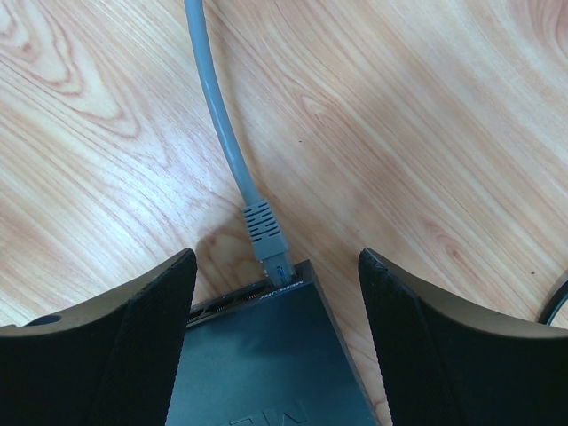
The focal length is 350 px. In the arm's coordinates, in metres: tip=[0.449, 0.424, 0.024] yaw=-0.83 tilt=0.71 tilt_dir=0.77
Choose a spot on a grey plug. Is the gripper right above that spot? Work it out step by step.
Grey plug: pixel (269, 245)
Where the gripper would land: (277, 258)
Gap right in the image ≈ -0.003 m
Gap up in the image ≈ 0.009 m
Image right, in the arm's axes = (cos(yaw), sin(yaw)) = (cos(-0.83), sin(-0.83)) = (0.675, -0.738)
Image up, in the arm's axes = (-sin(yaw), cos(yaw)) = (0.738, 0.675)
Move = gap right × image right + gap up × image up = -0.003 × (0.675, -0.738) + 0.009 × (0.738, 0.675) = (0.005, 0.008) m
Target = tip + move = (0.449, 0.424) + (0.005, 0.008) = (0.454, 0.432) m
Length of the move = √(0.005² + 0.008²) = 0.009 m
Lined up (within 0.02 m)? 0.009 < 0.02, so yes
